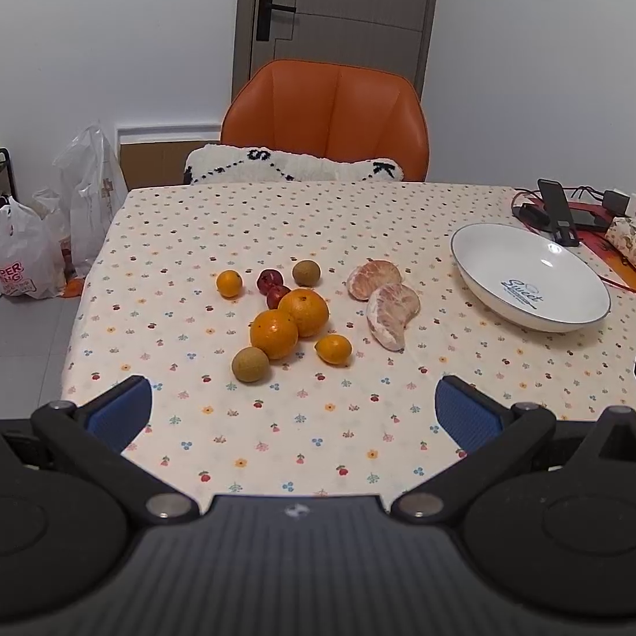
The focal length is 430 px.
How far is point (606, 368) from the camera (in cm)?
35.7
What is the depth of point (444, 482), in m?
0.065
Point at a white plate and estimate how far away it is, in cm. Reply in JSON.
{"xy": [527, 278], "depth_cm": 47.9}
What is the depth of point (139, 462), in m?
0.251
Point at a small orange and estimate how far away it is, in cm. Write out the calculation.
Pixel: (273, 330)
Edges: (255, 318), (293, 347)
Size in the image = sqrt((293 - 255)^2 + (347 - 318)^2) = 48 px
Real size ≈ 3.8 cm
Distance from the camera = focal length * real size / size in the image = 430 * 3.8 / 48 = 34.0 cm
